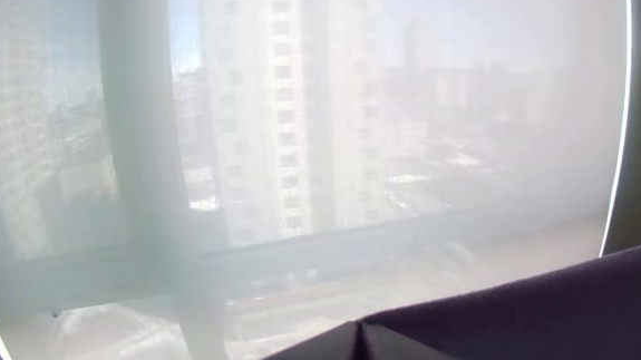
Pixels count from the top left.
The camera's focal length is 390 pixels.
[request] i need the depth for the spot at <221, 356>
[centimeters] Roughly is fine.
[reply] 83
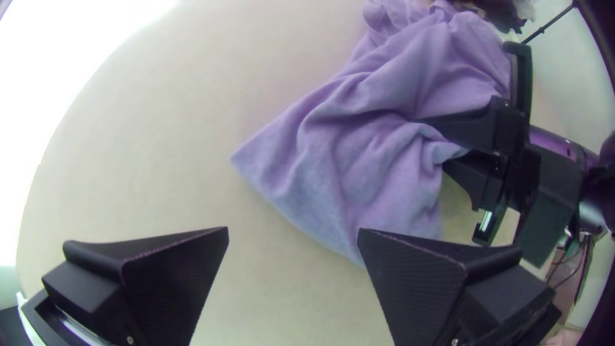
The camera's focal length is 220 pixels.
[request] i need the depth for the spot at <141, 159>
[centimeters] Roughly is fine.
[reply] 16
